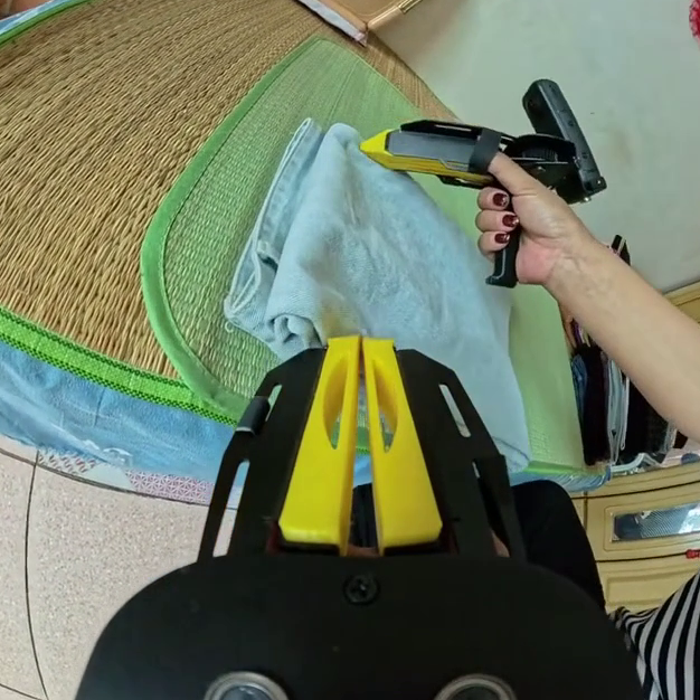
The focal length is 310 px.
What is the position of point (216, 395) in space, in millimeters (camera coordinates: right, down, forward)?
(-69, 23, 153)

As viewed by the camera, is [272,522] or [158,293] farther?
[158,293]

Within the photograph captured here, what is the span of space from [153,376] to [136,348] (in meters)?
0.016

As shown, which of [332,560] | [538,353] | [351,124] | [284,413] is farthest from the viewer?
[538,353]

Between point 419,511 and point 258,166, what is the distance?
9.99 inches

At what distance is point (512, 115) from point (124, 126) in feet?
3.050

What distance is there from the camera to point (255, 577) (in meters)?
0.048

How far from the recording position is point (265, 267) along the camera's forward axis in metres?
0.178

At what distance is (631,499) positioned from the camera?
97.4 centimetres

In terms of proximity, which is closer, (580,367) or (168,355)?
(168,355)

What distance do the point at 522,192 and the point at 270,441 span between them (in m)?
0.241

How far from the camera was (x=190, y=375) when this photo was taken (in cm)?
14.6

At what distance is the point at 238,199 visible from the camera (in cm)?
19.7

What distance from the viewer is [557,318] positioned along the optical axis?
2.528 ft

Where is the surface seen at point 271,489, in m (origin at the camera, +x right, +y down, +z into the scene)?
(-0.019, 0.033, 0.070)

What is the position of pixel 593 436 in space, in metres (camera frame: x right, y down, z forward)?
(0.648, 0.231, 0.669)

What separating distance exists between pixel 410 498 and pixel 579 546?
1.525 feet

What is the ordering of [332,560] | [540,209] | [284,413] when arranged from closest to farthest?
[332,560] < [284,413] < [540,209]

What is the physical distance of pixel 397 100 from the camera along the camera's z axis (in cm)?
47.2

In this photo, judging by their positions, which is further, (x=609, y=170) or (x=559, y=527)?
(x=609, y=170)

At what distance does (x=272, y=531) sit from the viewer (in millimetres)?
61

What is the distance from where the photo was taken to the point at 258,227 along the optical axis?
18.7 centimetres

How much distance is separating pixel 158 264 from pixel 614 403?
3.294 feet
